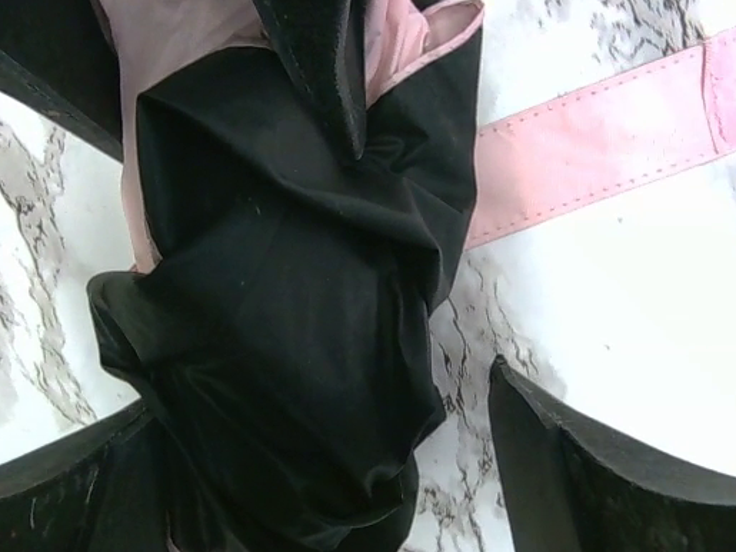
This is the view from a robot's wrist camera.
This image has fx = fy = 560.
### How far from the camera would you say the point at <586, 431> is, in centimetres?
9.6 cm

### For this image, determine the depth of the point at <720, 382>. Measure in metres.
0.162 m

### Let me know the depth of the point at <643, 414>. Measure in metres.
0.165 m

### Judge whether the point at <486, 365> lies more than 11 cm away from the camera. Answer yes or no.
Yes

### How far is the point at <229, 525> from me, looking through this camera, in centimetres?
10.4 cm

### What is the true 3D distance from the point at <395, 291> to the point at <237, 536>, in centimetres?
5.6 cm

